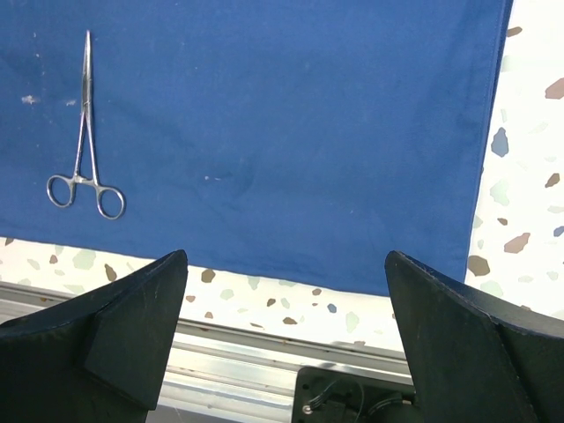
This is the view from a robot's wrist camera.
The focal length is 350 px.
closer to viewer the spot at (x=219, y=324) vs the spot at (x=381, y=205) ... The spot at (x=381, y=205)
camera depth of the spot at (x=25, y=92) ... 303 millimetres
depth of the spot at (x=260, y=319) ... 329 millimetres
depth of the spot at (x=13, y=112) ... 310 millimetres
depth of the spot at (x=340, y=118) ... 270 millimetres
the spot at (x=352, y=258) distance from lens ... 290 millimetres
